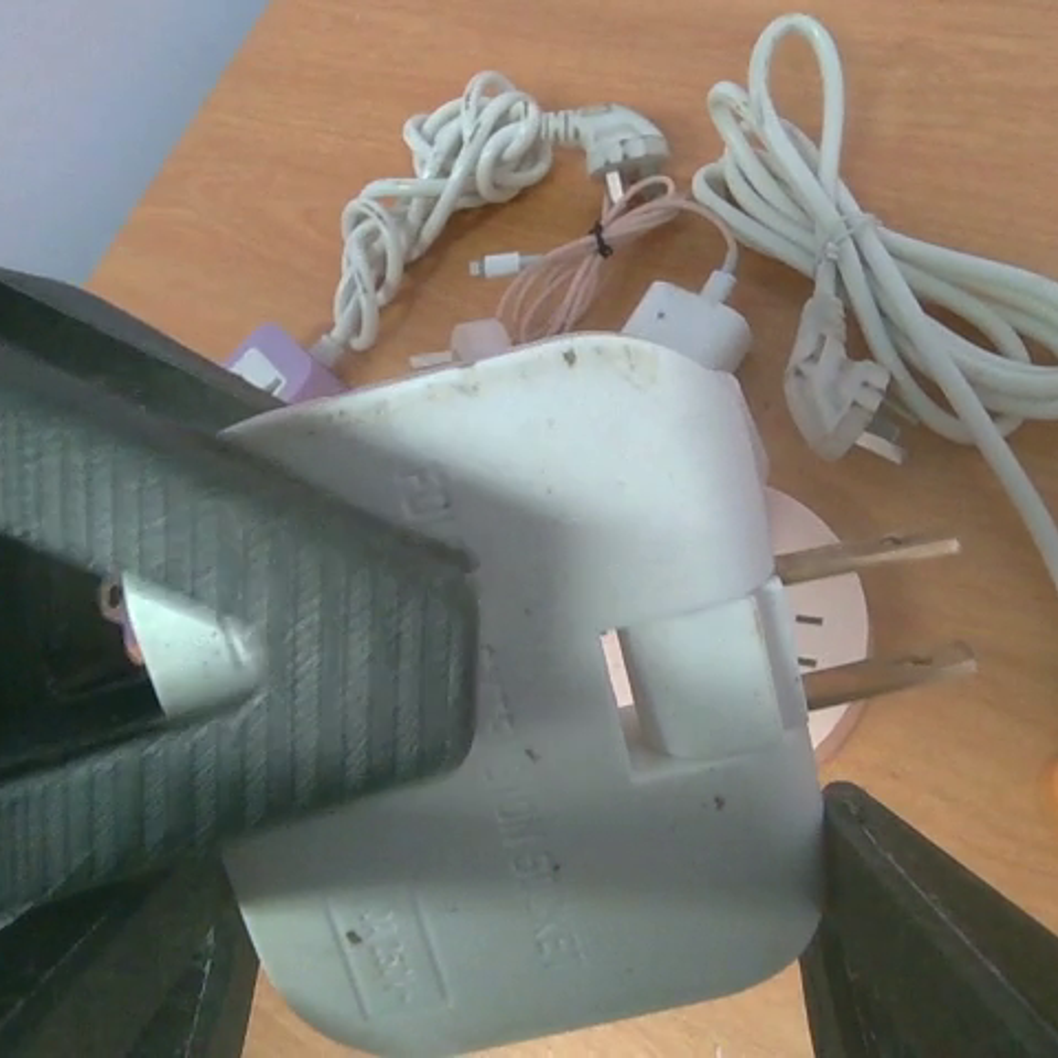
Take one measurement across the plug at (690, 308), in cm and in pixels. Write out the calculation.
Physical size ≈ 4.2 cm
Opposite edges: (646, 291), (750, 333)
Apparent size = sqrt((750 - 646)^2 + (333 - 291)^2) = 112 px
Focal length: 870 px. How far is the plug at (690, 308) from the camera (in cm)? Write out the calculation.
Distance from the camera = focal length * physical size / apparent size = 870 * 4.2 / 112 = 32.6 cm
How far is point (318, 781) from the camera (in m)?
0.061
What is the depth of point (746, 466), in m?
0.076
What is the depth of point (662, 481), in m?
0.073
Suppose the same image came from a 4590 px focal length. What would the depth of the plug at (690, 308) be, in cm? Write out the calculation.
Distance from the camera = focal length * physical size / apparent size = 4590 * 4.2 / 112 = 172.1 cm
